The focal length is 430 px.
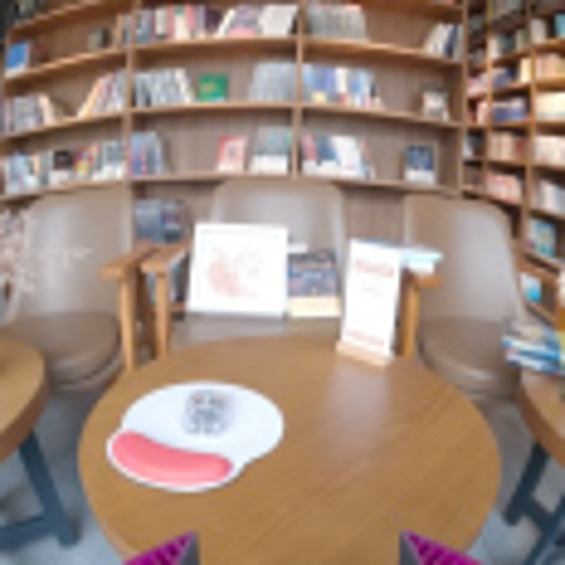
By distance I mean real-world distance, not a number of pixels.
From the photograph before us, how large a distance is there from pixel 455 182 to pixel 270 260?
4.725 ft

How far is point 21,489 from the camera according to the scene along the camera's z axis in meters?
1.017

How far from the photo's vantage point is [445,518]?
40.6 centimetres

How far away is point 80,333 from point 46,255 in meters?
0.412

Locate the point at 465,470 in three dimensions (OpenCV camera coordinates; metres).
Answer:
(0.245, 0.240, 0.490)

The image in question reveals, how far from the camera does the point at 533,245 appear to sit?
301.5 centimetres

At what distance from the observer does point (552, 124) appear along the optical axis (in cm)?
255.9

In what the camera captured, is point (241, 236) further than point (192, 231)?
No

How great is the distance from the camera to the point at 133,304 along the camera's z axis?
3.766ft

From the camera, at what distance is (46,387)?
0.685 meters

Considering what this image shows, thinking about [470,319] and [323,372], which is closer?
[323,372]

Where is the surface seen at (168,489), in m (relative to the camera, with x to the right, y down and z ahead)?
(-0.138, 0.235, 0.444)

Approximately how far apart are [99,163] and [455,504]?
2387mm

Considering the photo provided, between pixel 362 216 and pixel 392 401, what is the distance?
6.616 ft

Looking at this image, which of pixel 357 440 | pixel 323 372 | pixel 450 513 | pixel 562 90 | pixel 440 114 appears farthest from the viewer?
pixel 562 90

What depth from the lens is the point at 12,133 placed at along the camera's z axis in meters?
2.044

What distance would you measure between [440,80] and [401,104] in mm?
319

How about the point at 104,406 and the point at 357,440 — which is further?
the point at 104,406

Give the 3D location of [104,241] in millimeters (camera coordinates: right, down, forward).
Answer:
(-605, -166, 1379)

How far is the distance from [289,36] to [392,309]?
1823mm

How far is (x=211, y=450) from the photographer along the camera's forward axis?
1.692 feet

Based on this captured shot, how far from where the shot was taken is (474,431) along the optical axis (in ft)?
1.894

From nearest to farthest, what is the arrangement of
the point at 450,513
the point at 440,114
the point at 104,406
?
the point at 450,513 → the point at 104,406 → the point at 440,114
